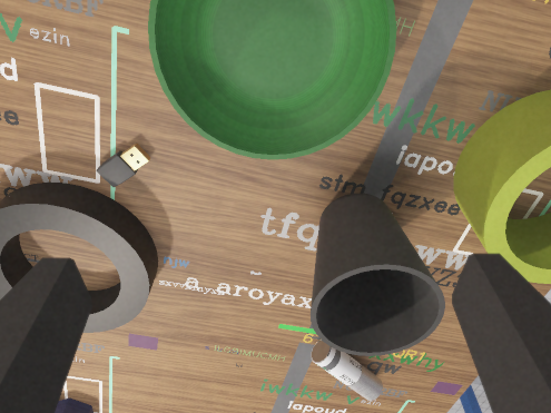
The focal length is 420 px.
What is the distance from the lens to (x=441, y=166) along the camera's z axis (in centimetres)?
25.2

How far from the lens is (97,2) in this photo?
8.08 inches

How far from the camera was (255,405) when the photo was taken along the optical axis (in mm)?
400

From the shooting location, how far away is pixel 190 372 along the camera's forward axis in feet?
1.219

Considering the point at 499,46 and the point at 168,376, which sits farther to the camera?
the point at 168,376

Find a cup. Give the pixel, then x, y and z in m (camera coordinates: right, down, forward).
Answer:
[371,296], at (0.059, 0.055, 0.257)

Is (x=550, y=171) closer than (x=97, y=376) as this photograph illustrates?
Yes

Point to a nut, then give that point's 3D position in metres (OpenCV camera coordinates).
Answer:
[72, 411], at (-0.188, 0.190, 0.390)

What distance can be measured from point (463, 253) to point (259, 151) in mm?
166

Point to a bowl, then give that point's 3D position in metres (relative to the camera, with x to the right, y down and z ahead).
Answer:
(272, 66), at (-0.002, -0.072, 0.217)

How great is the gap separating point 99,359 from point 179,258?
0.143 meters

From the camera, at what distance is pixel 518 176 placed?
20.1cm

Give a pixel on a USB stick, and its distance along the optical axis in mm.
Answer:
(123, 165), 247 mm

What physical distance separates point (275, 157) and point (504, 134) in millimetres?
120

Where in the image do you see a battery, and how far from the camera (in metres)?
(347, 371), 0.336 metres

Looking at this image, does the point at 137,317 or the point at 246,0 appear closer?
the point at 246,0

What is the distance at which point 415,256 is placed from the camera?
21.1 centimetres

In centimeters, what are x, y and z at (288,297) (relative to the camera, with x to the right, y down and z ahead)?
(1.0, 6.9, 31.7)

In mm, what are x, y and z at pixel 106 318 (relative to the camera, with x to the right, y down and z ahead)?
(-120, 80, 298)

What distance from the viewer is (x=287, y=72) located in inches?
8.61

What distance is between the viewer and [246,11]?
0.203 metres

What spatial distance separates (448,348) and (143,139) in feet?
0.951
